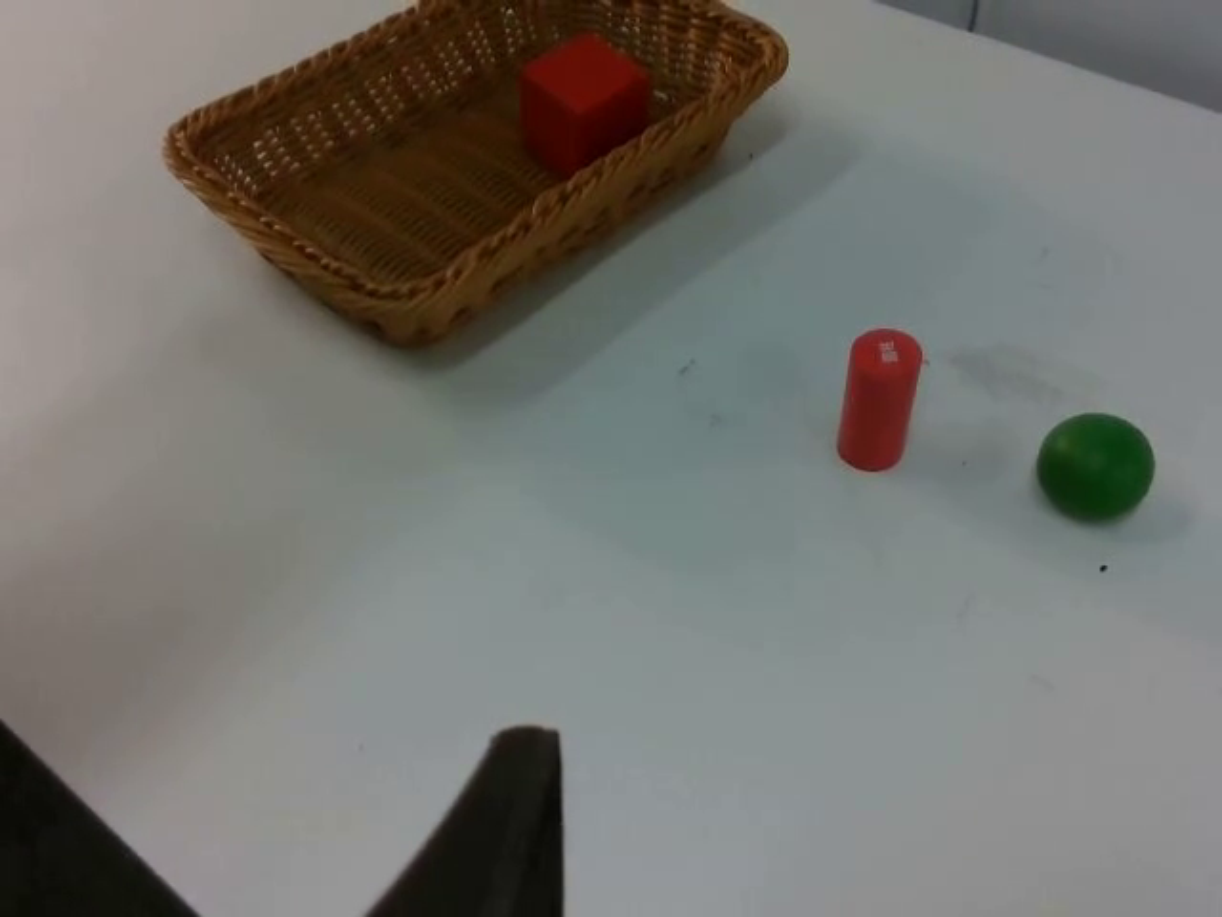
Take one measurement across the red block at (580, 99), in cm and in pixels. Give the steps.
Actual span ≈ 7.2 cm
Opposite edges: (524, 134), (638, 65)
Apparent span = sqrt((638 - 524)^2 + (134 - 65)^2) = 133 px
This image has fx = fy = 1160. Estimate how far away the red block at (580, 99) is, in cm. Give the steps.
Depth = focal length * actual span / apparent span = 1160 * 7.2 / 133 = 62.8 cm
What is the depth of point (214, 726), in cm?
44.4
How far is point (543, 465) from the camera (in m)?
0.52
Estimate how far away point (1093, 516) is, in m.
0.48
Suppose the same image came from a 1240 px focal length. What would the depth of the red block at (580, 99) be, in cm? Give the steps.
Depth = focal length * actual span / apparent span = 1240 * 7.2 / 133 = 67.1 cm
